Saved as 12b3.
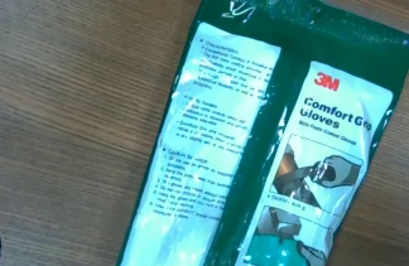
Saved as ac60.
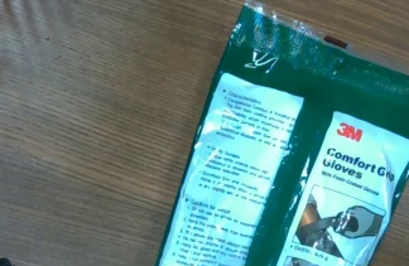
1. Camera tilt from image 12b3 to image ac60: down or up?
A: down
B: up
B
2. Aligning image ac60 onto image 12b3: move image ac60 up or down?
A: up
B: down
A
